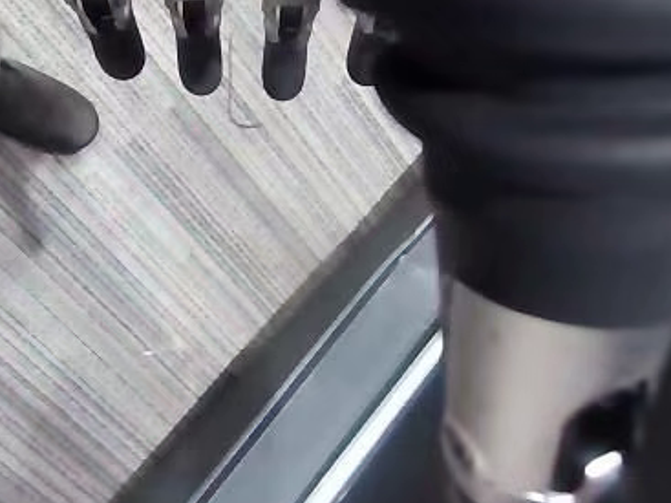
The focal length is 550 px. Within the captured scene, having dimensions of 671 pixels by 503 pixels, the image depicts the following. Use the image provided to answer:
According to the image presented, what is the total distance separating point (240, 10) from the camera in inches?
24.16

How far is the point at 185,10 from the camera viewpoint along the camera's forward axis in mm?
143

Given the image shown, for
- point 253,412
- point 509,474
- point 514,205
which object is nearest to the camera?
point 514,205

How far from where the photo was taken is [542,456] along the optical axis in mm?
96

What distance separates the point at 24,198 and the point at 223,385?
0.291 metres

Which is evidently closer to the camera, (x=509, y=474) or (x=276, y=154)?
(x=509, y=474)

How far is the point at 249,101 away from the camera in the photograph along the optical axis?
2.054ft

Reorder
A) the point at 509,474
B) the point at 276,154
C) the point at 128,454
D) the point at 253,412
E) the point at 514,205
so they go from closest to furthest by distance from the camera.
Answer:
the point at 514,205, the point at 509,474, the point at 253,412, the point at 128,454, the point at 276,154

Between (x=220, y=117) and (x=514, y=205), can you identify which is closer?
(x=514, y=205)

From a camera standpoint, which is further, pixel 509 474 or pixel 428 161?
pixel 509 474

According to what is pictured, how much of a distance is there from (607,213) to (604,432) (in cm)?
4.1

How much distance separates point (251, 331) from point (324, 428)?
0.155 m

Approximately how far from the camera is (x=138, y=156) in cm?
56.5

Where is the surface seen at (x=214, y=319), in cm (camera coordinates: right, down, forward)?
(-13.6, 7.6, 61.9)

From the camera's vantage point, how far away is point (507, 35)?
2.28 inches

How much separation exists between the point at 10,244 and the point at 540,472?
1.765 ft

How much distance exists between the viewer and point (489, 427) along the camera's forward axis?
0.316 feet

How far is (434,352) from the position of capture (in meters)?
0.586

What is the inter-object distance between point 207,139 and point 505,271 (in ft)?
1.853

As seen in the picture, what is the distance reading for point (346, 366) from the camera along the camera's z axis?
550mm

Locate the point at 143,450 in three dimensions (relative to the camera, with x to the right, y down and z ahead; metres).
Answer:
(-0.205, 0.212, 0.587)

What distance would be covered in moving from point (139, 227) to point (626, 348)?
54.9 cm

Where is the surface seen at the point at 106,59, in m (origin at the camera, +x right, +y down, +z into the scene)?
(-0.066, -0.056, 0.151)
